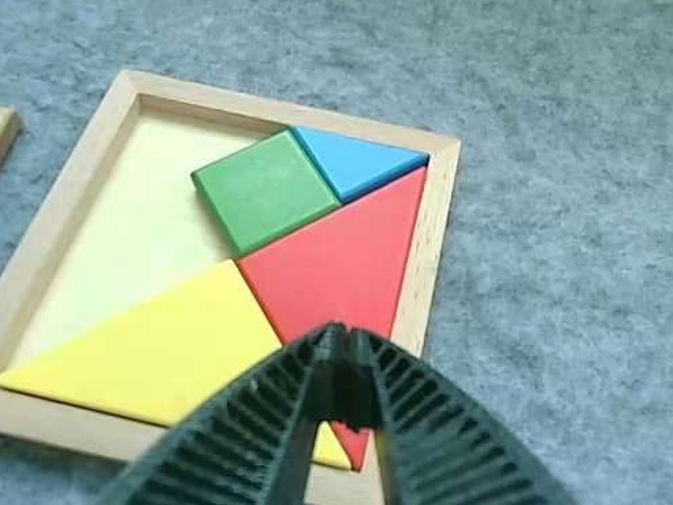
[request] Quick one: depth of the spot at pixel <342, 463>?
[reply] 0.156 m
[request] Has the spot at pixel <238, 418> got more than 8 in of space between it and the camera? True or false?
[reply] false
